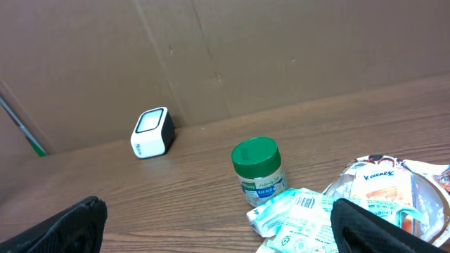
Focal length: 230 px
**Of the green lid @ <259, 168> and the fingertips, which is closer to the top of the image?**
The green lid @ <259, 168> is nearer the top of the image than the fingertips.

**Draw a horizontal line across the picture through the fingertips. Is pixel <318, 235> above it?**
No.

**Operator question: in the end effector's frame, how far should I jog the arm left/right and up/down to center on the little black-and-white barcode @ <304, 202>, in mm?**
The sideways and vertical offset from the gripper's axis to the little black-and-white barcode @ <304, 202> is 86 millimetres to the right and 105 millimetres down.

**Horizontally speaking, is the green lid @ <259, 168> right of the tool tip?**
Yes

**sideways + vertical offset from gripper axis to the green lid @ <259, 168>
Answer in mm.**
The in-plane displacement from the gripper axis to the green lid @ <259, 168> amounts to 44 millimetres to the right and 96 millimetres down.

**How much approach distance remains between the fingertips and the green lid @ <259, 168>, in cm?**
16.6 centimetres forward.

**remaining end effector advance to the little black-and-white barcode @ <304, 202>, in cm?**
The little black-and-white barcode @ <304, 202> is 11.7 centimetres ahead.

